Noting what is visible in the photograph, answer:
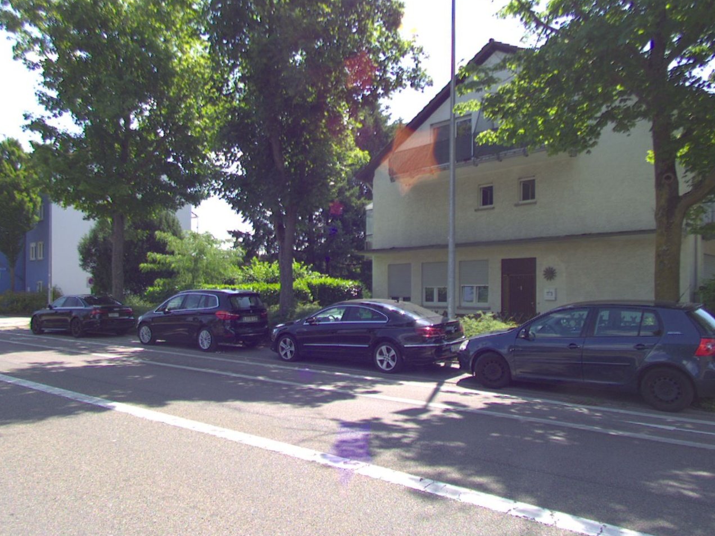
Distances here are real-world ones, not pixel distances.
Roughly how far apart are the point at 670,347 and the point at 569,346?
1327 millimetres

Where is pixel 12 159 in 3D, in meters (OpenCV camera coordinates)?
(-22.32, -6.82, 34.83)

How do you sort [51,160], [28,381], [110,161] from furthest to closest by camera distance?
[110,161] → [51,160] → [28,381]

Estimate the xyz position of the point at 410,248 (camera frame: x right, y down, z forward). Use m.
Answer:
(1.98, -0.71, 21.80)

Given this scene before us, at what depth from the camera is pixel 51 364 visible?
10.7 m

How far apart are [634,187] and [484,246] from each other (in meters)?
4.88

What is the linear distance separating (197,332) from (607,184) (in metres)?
13.1

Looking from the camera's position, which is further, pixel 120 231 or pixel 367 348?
pixel 120 231

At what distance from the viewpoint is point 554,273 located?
19.1 meters

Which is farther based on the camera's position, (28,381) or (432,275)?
(432,275)

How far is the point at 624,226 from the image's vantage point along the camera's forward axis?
17632 mm

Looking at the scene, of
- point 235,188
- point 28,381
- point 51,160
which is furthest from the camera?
point 51,160

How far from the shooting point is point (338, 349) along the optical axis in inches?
459

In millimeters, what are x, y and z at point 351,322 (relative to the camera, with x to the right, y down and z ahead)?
(-134, 1107, 11712)

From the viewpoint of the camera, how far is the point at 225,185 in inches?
622

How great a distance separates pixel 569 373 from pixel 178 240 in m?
25.0

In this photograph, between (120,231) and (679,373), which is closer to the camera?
(679,373)

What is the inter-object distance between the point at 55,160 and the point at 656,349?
1931 cm

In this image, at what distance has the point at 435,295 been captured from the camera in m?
22.5

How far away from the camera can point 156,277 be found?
28.7 meters

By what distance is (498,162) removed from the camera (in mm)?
19558

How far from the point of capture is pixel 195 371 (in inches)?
419

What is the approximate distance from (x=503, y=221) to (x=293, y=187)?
8358 mm
